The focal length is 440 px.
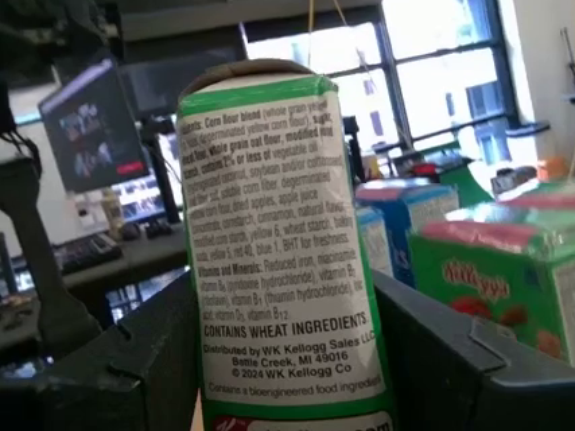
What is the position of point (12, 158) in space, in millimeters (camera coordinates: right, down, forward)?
(-416, -87, 621)

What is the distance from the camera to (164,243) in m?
1.24

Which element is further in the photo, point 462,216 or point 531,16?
point 531,16

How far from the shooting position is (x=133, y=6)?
3221mm

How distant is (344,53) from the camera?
4197 millimetres

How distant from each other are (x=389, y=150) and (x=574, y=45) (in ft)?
7.45

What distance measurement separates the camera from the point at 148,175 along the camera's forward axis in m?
1.12

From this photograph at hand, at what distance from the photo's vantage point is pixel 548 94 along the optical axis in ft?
16.03

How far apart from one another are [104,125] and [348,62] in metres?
3.47

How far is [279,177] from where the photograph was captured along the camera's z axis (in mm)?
83

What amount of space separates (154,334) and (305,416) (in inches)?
1.23

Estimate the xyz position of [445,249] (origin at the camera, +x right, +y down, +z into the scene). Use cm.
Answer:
(6.3, 1.4, 18.2)

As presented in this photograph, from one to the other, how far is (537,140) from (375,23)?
2231 millimetres

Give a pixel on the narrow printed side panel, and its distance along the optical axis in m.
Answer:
(276, 303), 0.081 m

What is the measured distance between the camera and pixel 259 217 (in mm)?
83

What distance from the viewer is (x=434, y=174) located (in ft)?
9.84

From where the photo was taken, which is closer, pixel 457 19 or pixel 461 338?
pixel 461 338

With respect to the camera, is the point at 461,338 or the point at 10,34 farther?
the point at 10,34
